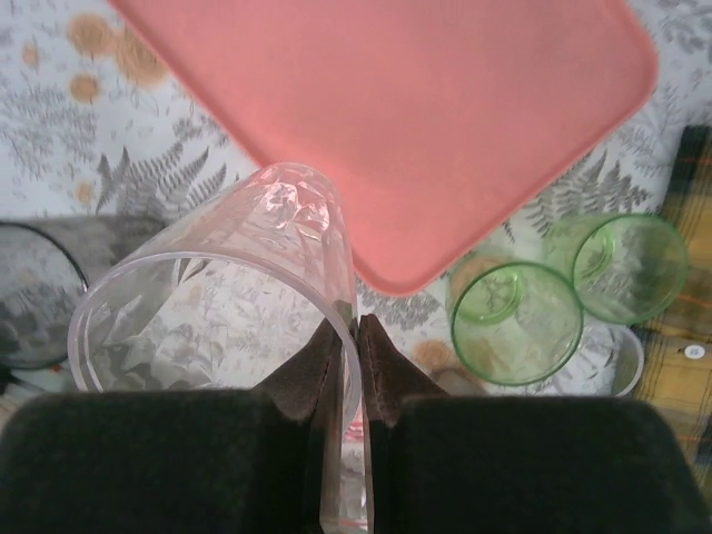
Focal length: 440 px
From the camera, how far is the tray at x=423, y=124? The estimated depth of the tray at x=423, y=124 from the camera is 33.2 cm.
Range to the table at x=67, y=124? In camera coordinates, the table at x=67, y=124 has a depth of 34.4 cm.
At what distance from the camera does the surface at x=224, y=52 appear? The depth of the surface at x=224, y=52 is 32.5 cm.
